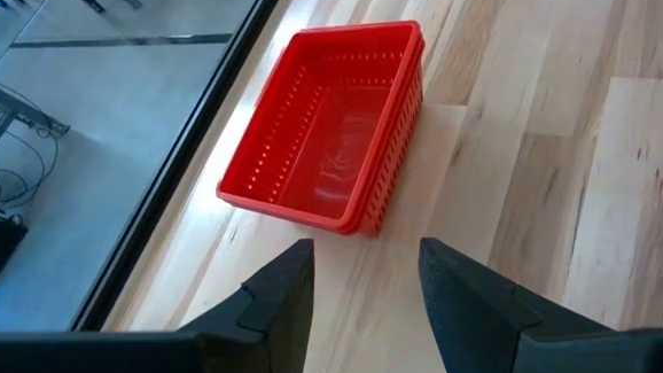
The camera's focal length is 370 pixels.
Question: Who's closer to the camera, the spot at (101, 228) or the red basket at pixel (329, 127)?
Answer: The red basket at pixel (329, 127).

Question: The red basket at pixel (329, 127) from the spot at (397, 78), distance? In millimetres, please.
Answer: 99 mm.

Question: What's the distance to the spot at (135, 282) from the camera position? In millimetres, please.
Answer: 370 mm.

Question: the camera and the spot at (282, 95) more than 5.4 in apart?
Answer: Yes.

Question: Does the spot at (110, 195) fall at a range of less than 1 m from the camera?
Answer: No.

